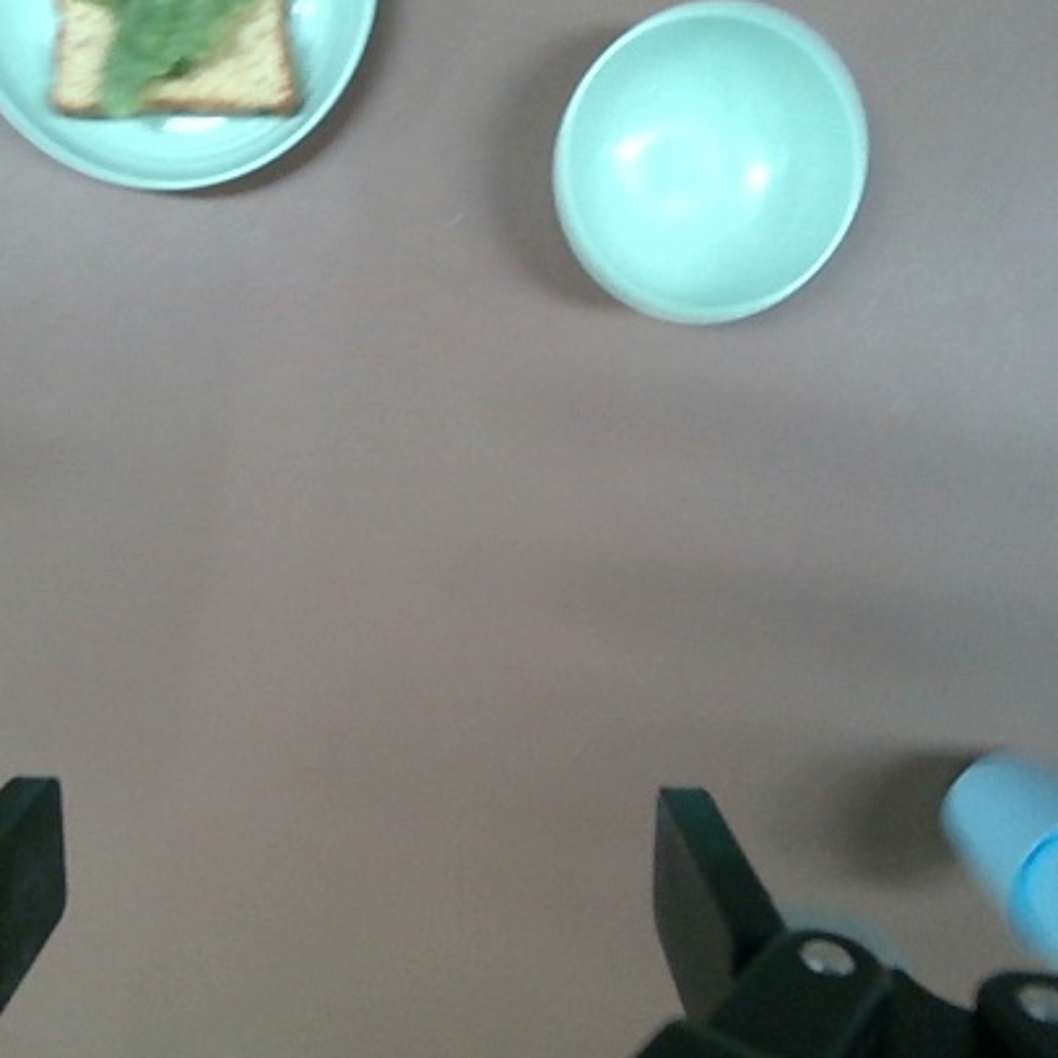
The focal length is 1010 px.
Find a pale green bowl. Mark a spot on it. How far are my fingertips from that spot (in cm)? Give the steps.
Where the fingertips would meet: at (360, 841), depth: about 16.4 cm
Pale green bowl: at (713, 136), depth: about 48.5 cm
Forward = object depth - fingertip depth = 48.5 - 16.4 = 32.1 cm
Right of the fingertips: about 15.0 cm
Down from the fingertips: about -21.9 cm
Distance = sqrt(forward^2 + right^2 + down^2) = sqrt(32.1^2 + 15.0^2 + (-21.9)^2) = 41.7 cm
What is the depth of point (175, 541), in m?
0.532
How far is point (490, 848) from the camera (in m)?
0.560
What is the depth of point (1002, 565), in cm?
52.8
